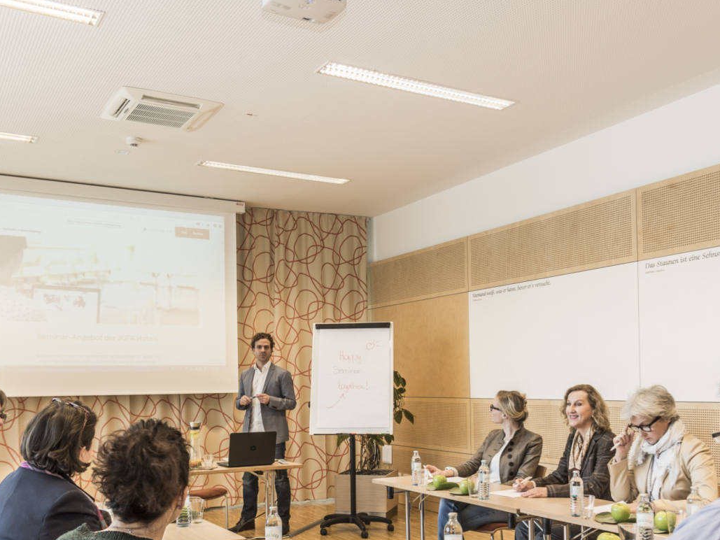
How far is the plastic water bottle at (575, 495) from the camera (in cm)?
333.4
